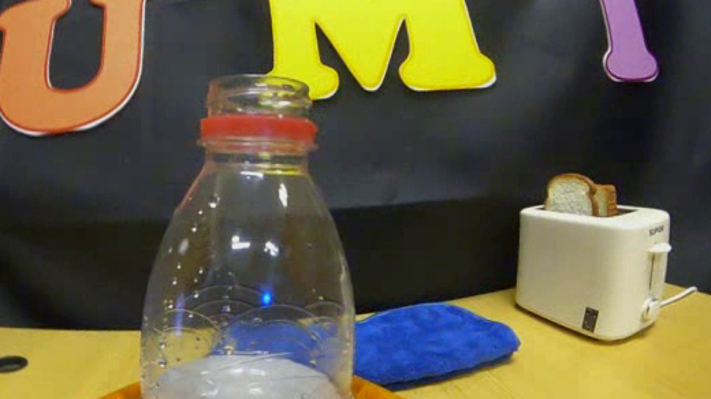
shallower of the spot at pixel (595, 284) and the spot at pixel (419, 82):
spot at pixel (595, 284)
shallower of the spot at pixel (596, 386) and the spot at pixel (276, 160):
spot at pixel (276, 160)
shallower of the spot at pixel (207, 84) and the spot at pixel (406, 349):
spot at pixel (406, 349)
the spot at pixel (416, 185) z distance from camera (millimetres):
551
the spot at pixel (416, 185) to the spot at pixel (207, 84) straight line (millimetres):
305
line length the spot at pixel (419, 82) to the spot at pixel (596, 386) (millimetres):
448
